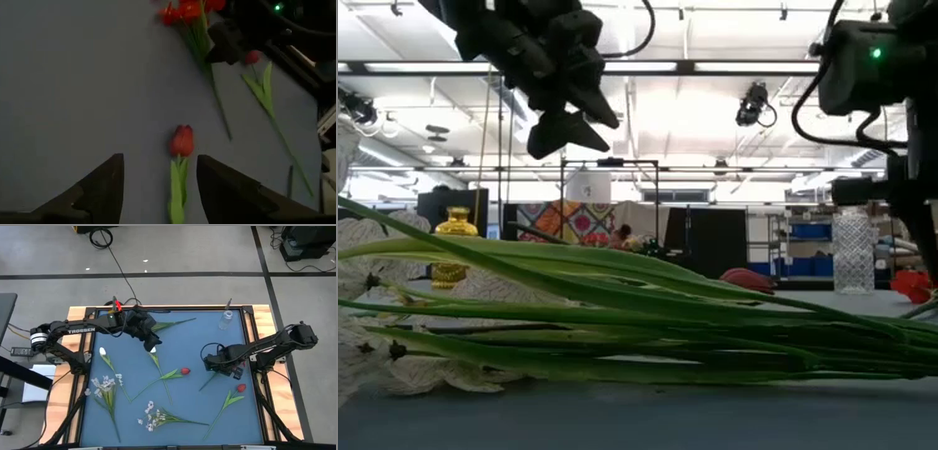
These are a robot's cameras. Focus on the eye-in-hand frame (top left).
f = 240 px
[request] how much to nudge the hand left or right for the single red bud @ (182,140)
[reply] 43mm to the right
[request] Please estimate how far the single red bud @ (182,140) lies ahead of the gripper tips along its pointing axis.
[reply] 193mm
